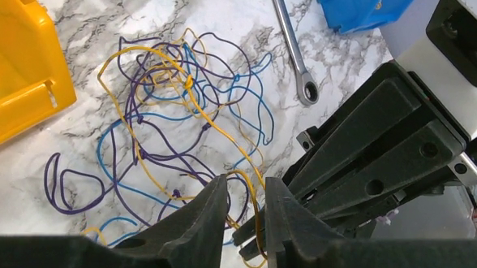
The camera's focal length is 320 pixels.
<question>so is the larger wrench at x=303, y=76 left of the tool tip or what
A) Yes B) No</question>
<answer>B</answer>
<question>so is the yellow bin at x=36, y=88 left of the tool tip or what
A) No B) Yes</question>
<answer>B</answer>
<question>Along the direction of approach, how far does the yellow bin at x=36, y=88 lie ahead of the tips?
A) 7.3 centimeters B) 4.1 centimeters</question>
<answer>A</answer>
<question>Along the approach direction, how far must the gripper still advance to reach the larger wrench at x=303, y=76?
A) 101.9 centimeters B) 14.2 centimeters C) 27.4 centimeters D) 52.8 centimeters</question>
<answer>C</answer>
